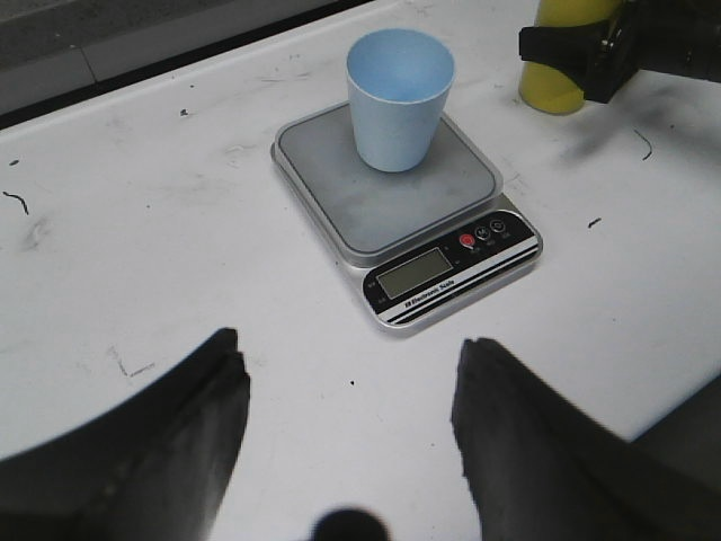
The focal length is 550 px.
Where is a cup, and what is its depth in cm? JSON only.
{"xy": [401, 70], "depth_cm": 41.3}
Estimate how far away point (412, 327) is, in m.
0.397
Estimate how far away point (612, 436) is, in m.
0.080
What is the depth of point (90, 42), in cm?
47.9
